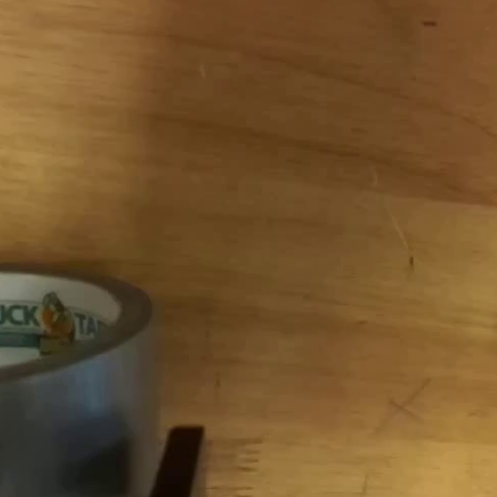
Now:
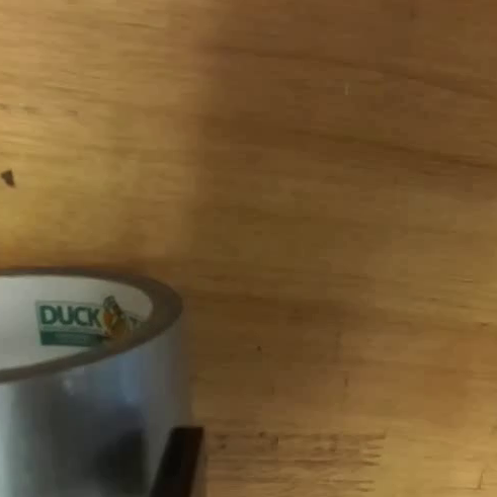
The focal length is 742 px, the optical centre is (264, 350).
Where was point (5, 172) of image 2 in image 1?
out of view
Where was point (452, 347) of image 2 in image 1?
[329, 346]
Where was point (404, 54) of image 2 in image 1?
[262, 34]
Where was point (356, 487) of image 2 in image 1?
[235, 494]
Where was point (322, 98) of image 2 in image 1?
[176, 80]
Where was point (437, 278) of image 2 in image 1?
[310, 274]
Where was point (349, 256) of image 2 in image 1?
[214, 250]
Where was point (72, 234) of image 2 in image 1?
out of view
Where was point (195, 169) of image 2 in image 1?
[40, 156]
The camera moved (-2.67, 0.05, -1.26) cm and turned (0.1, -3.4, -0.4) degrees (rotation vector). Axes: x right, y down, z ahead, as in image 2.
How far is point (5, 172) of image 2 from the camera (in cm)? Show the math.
In image 1: out of view, so can't triangulate
Depth ≈ 20.3 cm
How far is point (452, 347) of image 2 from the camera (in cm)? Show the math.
In image 1: (329, 346)
Lens distortion: small
Corrected for the turn = (329, 346) rotated by (-0.1, 3.4, 0.4) degrees = (374, 348)
Parallax in x = 374 − 452 = -78 px
Pixels from centre = 374 − 264 = 110 px
Depth = (focal length × move right − pixels from centre × move ahead) ÷ parallax = (742 × (-2.67) − 110 × (-1.26)) ÷ (-78) = (-1981.14 − (-138.6)) ÷ (-78) = -1842.54 ÷ (-78) = 23.6 cm
